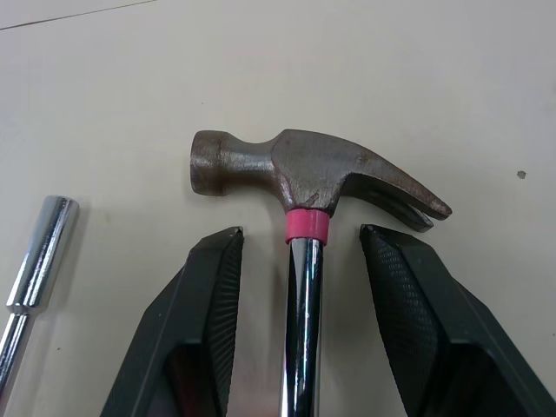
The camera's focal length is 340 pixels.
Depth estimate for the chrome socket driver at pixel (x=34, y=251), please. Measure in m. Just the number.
0.102
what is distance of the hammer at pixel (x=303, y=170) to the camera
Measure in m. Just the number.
0.094
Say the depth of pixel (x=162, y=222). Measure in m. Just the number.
0.107
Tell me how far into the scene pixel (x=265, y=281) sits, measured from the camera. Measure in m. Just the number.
0.100
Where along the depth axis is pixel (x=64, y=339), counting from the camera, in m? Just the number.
0.093
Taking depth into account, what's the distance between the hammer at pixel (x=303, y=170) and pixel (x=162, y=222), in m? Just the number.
0.047
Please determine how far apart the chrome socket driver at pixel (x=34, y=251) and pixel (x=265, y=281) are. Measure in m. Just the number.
0.070
